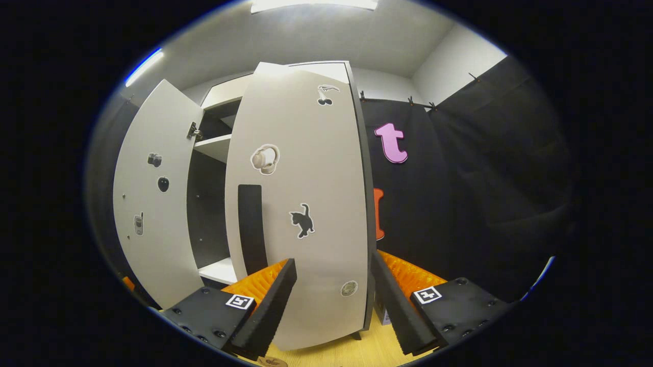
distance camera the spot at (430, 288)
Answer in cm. 6.5 centimetres.
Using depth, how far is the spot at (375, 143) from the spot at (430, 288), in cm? 99.7 centimetres.
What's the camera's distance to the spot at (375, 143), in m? 0.957 metres.
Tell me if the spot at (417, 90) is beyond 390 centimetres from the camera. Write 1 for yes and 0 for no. 0
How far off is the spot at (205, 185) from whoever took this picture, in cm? 46.3 centimetres.
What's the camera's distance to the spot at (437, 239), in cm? 84.3 centimetres.
